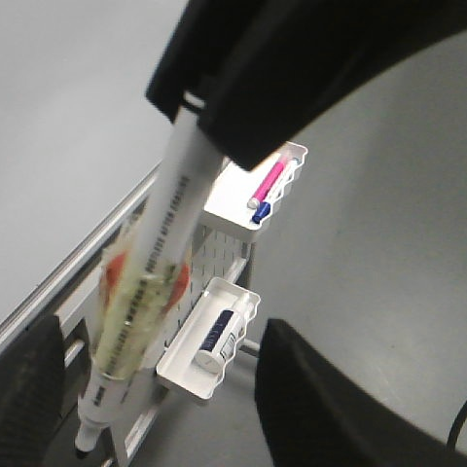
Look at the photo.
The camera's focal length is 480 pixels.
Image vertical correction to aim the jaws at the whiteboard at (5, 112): up
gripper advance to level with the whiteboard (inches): 6.7
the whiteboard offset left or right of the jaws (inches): 3.3 left
